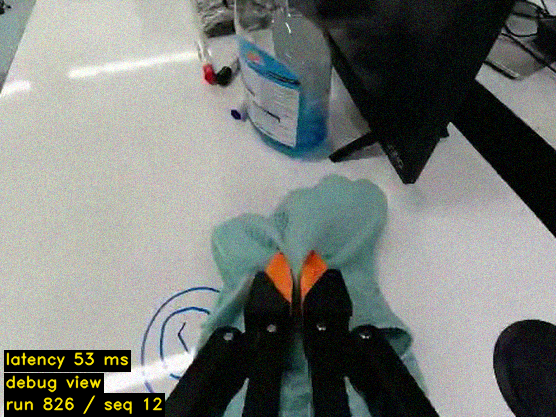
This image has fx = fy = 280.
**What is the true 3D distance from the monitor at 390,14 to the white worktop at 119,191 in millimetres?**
321 mm

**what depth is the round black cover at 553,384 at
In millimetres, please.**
198 mm

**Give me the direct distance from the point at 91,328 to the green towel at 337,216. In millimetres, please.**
229 mm

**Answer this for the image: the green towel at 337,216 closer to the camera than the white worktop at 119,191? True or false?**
True

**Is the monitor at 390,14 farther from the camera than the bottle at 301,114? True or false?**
False

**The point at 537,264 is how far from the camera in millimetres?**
252 mm

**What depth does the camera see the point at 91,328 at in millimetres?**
248 mm

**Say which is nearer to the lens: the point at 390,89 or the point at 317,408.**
The point at 317,408

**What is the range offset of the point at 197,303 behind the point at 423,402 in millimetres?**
164 mm

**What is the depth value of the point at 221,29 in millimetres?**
498 mm

